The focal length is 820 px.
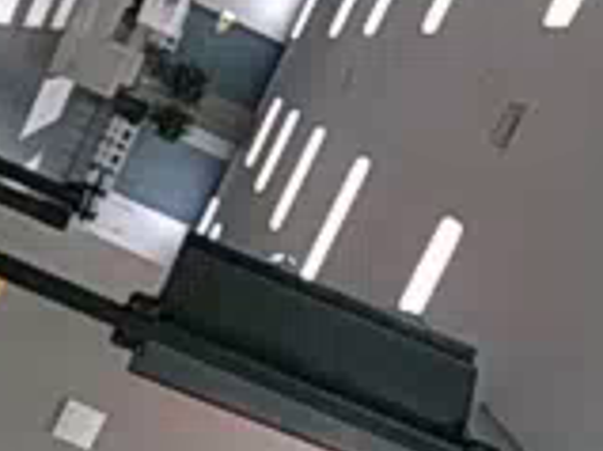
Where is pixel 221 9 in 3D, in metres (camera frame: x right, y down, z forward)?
(-0.926, -2.491, 9.227)

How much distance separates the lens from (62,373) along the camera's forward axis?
2.29 meters

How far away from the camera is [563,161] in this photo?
3.52 metres

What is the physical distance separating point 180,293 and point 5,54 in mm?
2985

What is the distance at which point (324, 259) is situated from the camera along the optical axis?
5.94 m

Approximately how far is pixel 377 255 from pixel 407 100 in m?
1.33

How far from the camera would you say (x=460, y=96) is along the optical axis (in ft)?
16.01

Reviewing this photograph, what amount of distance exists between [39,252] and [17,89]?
2625 millimetres

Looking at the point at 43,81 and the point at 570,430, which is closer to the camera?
the point at 570,430

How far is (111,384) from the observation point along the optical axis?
230.8 centimetres

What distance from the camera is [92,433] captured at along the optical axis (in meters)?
2.33

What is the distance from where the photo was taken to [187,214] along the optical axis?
9544 mm

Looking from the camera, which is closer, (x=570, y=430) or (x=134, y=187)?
(x=570, y=430)

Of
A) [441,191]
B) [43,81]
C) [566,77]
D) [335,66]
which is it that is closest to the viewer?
[566,77]

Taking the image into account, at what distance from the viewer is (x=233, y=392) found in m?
1.68

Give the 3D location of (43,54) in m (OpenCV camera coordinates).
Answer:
(-1.666, -1.101, 5.108)

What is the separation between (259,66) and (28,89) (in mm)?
4608

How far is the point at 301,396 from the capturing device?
165.1 cm

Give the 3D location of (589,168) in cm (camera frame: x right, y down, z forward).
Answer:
(111.9, -23.0, 330.2)

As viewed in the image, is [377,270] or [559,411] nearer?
[559,411]

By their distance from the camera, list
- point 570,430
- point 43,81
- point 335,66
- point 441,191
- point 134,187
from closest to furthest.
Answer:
point 570,430 < point 441,191 < point 43,81 < point 335,66 < point 134,187

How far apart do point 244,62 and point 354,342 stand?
795.2cm

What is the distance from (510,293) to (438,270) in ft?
2.39
